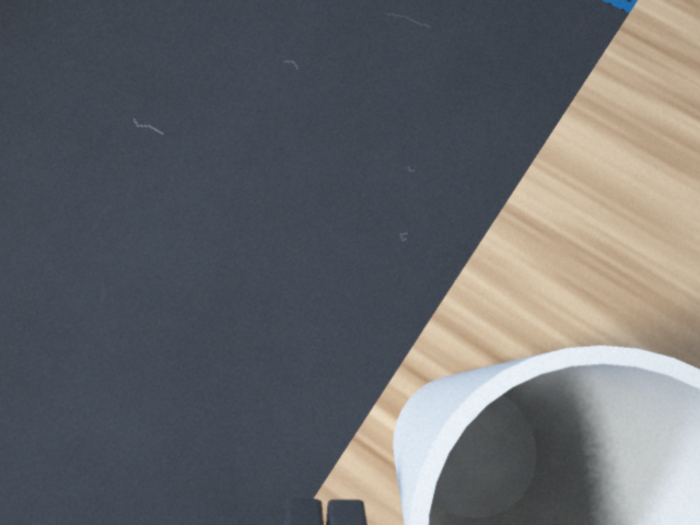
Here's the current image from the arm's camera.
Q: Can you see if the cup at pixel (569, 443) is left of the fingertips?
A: Nope.
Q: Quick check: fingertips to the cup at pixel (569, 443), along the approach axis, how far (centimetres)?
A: I'd say 4 centimetres.
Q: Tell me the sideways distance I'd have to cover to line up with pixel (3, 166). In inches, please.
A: 4 inches to the left, roughly.
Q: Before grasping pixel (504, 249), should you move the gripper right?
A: Yep.
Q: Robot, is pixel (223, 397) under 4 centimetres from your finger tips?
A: Nope.
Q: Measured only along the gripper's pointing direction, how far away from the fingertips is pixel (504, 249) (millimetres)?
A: 89 millimetres from the fingertips.
